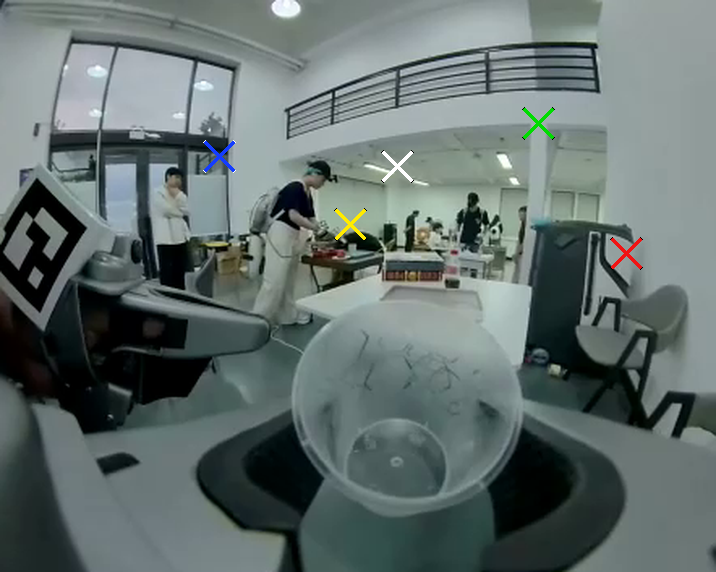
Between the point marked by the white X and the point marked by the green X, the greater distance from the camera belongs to the point marked by the white X.
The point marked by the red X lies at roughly 1.0 metres from the camera.
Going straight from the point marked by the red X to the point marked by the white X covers 5.2 metres.
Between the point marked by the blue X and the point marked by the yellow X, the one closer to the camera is the point marked by the blue X.
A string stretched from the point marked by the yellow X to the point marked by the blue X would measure 3.6 metres.
